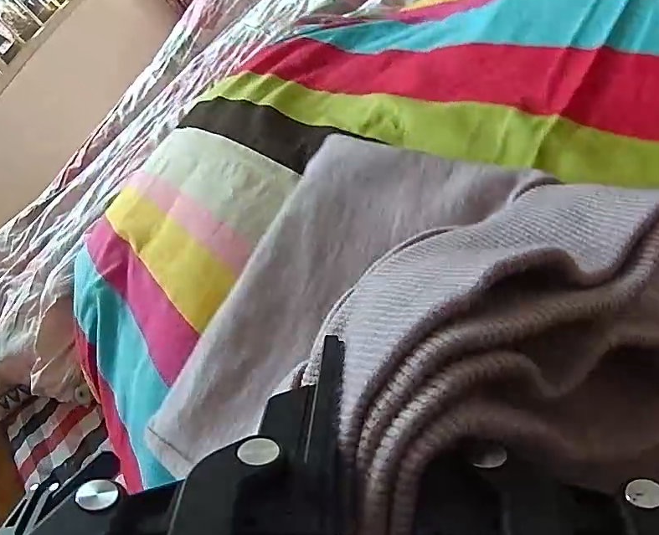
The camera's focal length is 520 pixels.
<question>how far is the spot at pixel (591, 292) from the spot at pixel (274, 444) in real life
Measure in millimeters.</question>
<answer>It's about 72 mm.</answer>
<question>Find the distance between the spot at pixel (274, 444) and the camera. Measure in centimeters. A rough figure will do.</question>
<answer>That's 9 cm.</answer>
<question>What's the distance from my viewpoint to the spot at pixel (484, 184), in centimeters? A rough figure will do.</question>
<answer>Estimated at 22 cm.</answer>
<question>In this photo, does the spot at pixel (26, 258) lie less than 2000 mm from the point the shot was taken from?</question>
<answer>Yep</answer>
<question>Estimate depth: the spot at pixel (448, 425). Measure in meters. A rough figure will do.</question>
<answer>The camera is 0.09 m from the spot at pixel (448, 425).</answer>
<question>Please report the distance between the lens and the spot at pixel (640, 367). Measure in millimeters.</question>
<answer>Around 119 mm.</answer>
